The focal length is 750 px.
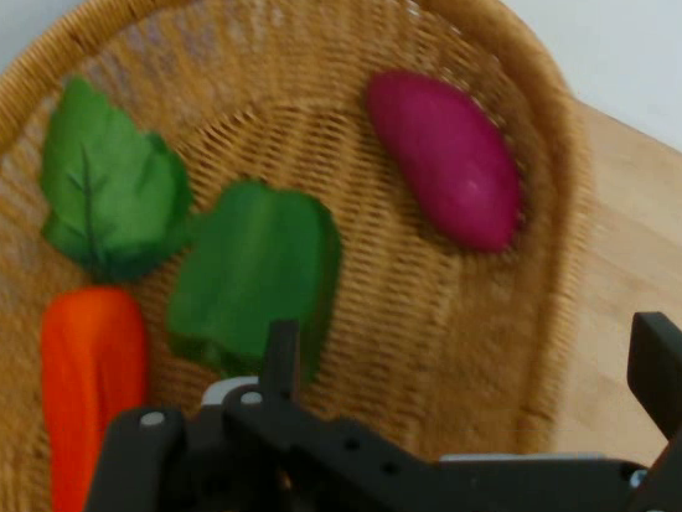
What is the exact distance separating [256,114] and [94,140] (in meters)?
0.088

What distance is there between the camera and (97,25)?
35.3 centimetres

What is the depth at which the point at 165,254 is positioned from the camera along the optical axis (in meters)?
0.356

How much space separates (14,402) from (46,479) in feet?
0.125

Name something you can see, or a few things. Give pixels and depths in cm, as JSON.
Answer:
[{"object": "wooden cutting board", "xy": [649, 265], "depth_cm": 34.8}, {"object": "purple sweet potato", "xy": [447, 159], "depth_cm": 31.9}, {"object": "wicker basket", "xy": [438, 315], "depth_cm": 34.2}, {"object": "green leaf", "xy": [110, 185], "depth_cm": 34.5}, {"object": "orange carrot", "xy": [92, 391], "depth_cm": 30.4}, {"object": "green pepper", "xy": [258, 270], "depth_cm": 29.0}]

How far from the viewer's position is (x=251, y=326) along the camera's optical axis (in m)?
0.283

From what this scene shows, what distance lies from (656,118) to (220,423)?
31.5 cm

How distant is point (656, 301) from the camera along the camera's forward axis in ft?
1.118

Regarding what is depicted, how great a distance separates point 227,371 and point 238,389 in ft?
0.544

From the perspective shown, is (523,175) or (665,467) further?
(523,175)

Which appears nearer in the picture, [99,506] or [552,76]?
[99,506]

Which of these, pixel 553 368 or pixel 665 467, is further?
pixel 553 368

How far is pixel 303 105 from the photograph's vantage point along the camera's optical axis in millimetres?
396

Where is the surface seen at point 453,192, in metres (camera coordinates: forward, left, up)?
(0.317, -0.047, 0.027)

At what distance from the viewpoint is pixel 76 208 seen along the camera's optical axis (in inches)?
13.48

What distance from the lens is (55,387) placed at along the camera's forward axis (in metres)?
0.308

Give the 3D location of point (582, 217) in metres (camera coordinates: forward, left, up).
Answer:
(0.278, -0.089, 0.014)

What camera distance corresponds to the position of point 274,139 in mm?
390
